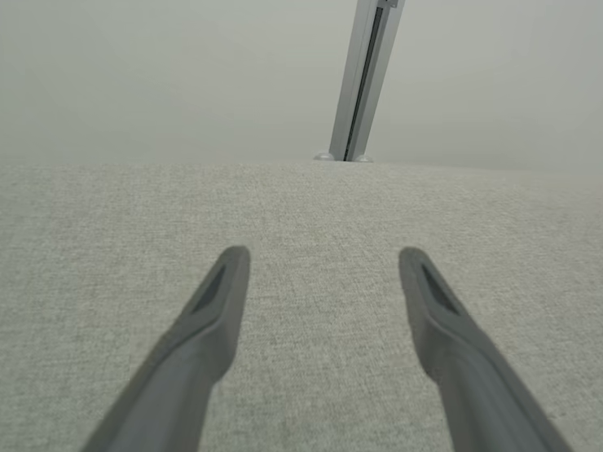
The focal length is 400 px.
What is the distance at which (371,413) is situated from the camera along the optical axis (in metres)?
0.144

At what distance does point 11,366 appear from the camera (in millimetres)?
147

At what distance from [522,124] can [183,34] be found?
0.584 meters

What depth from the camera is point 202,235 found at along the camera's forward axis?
22.3 centimetres

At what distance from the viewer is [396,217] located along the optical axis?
263 millimetres

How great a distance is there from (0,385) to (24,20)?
0.520 meters

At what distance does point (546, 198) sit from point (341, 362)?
27.4cm

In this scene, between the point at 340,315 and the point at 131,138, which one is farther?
the point at 131,138

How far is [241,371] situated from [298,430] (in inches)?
1.22

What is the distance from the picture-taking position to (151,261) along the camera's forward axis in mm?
200

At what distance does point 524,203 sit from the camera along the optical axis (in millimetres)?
314

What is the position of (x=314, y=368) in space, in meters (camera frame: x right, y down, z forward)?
(0.005, 0.057, 0.158)

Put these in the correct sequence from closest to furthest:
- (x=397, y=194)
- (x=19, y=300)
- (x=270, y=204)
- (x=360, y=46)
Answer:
(x=19, y=300) → (x=270, y=204) → (x=397, y=194) → (x=360, y=46)

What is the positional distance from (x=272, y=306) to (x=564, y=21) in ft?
2.295

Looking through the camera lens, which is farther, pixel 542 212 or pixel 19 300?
pixel 542 212

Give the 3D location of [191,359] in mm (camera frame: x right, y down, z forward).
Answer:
(-20, 24, 74)

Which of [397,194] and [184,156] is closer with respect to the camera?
[397,194]

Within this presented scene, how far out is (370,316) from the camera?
0.183 m

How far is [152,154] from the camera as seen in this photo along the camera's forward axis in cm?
62.6

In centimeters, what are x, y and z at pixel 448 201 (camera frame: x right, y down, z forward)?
(11.4, -1.9, 29.9)

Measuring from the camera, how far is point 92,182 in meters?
0.266

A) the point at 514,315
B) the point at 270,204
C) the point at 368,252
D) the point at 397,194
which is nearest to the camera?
the point at 514,315

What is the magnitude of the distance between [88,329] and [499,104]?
2.322 feet
